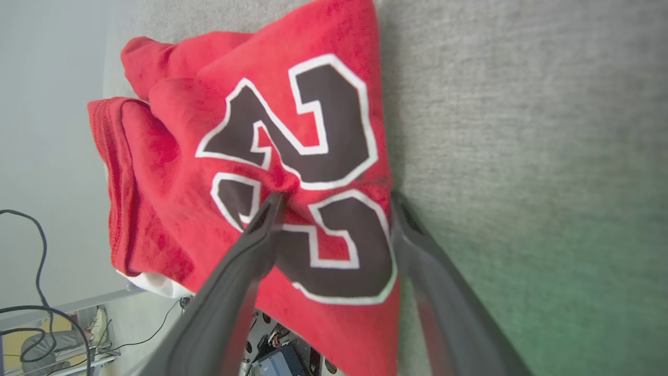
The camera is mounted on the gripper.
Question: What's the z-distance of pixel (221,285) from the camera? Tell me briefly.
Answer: It's about 65 mm away.

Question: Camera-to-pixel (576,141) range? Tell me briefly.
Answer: Roughly 64 mm from the viewpoint.

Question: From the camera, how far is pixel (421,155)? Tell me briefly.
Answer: Around 88 mm.

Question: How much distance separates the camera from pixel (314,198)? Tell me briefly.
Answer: It's roughly 95 mm from the lens.

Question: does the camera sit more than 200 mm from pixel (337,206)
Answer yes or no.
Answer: No.

